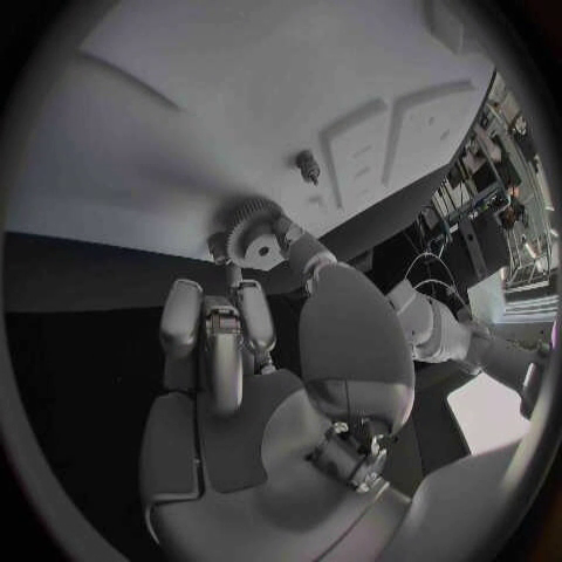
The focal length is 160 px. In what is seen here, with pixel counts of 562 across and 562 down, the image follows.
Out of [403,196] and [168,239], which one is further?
[403,196]

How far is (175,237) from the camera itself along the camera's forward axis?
4.83 inches

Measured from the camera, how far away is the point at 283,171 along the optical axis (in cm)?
10.9

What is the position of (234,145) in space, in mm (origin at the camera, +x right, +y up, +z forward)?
(-24, 63, 77)

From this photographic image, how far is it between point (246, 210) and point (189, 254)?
0.08 m

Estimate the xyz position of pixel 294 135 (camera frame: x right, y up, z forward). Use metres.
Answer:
(0.011, 0.073, 0.083)

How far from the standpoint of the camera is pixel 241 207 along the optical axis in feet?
0.40

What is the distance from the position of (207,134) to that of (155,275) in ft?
0.55

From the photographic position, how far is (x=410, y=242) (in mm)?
2189

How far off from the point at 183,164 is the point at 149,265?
123 mm

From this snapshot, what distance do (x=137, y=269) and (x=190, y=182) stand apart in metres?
0.12

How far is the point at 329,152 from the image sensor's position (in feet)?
0.32

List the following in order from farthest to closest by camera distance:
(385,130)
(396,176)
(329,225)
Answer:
1. (329,225)
2. (396,176)
3. (385,130)

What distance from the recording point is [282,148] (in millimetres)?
90

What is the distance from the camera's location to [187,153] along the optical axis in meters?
0.07

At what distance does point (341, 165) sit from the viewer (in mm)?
111

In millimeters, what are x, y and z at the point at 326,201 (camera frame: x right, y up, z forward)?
(57, 72, 166)

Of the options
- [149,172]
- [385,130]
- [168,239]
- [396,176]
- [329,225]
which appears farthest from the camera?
[329,225]

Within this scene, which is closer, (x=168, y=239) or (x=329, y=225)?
(x=168, y=239)

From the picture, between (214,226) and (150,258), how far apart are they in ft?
0.27

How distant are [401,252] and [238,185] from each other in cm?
327.8

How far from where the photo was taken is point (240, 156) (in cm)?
8.5

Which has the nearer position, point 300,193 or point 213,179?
point 213,179
